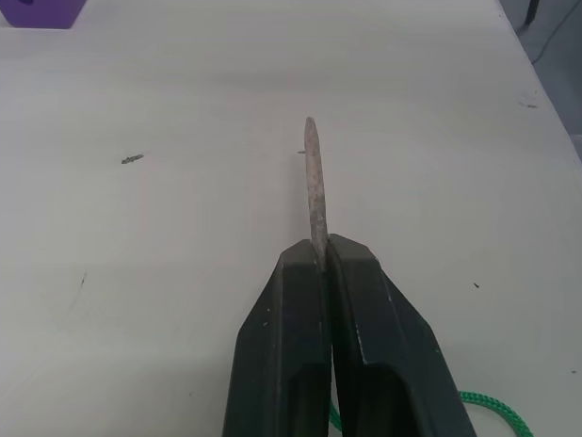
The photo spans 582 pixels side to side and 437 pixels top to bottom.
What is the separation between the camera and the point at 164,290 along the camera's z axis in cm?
10.4

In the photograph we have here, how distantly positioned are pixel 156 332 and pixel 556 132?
16.1 cm

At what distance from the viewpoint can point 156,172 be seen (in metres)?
0.126

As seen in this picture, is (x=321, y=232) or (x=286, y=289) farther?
(x=321, y=232)

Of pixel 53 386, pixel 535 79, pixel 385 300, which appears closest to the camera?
pixel 385 300

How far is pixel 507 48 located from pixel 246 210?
0.489 feet

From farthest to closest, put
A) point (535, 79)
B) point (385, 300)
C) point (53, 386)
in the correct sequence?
point (535, 79), point (53, 386), point (385, 300)

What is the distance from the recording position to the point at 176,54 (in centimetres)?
16.2

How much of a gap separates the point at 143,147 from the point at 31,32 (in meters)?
0.099

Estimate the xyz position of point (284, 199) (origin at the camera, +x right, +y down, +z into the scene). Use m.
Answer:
(-0.002, -0.006, 0.121)

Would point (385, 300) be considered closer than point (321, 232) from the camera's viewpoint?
Yes

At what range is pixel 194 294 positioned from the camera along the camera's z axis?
0.104 meters

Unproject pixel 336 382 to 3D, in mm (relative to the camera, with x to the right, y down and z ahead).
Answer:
(9, 31, 70)

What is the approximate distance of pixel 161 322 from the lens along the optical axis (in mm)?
100

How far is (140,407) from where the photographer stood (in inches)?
3.51

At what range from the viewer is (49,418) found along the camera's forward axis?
0.287 ft

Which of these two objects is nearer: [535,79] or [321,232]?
[321,232]

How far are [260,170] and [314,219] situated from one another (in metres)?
0.030

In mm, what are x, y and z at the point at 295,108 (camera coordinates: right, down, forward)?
(2, -43, 144)

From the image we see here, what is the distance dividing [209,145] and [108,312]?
65 mm

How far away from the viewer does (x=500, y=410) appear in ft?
0.304

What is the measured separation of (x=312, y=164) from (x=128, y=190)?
6.2cm

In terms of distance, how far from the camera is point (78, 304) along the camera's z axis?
0.102 metres
